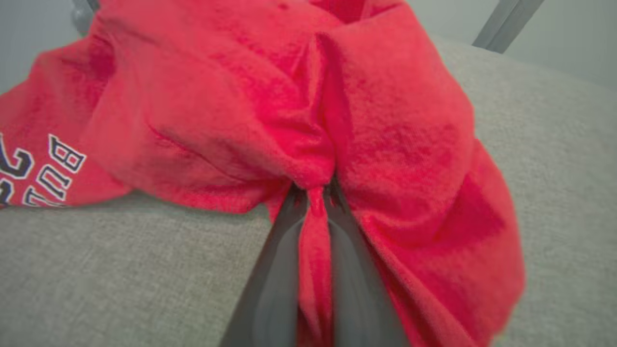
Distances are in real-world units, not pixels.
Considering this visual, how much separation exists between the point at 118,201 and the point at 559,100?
342mm

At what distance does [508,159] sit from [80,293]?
0.24m

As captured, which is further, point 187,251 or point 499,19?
point 499,19

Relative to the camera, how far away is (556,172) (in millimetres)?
146

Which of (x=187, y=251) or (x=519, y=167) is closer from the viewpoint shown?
(x=187, y=251)

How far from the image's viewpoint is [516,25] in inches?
17.61

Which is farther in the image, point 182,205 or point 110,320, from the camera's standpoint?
point 182,205

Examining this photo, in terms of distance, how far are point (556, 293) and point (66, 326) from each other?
22.0cm

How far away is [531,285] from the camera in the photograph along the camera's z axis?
0.11 m

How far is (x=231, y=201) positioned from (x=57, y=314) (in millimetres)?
87

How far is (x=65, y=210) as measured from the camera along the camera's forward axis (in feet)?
0.39

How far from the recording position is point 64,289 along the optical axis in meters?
0.10

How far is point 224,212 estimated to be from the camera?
0.398ft

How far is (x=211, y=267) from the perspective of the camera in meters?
0.11

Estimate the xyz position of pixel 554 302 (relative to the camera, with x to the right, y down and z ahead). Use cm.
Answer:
(11.5, 6.4, 10.2)

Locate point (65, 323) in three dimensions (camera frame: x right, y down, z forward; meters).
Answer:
(-0.102, 0.066, 0.091)

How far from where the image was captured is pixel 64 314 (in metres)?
0.09

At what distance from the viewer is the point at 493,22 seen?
0.46 metres

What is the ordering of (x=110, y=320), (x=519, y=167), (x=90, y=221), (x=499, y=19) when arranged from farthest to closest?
(x=499, y=19)
(x=519, y=167)
(x=90, y=221)
(x=110, y=320)

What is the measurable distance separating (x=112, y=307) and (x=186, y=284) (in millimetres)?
31

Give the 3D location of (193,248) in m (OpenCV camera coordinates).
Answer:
(-0.054, 0.039, 0.110)

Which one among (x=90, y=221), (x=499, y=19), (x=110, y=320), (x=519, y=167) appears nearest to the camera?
(x=110, y=320)
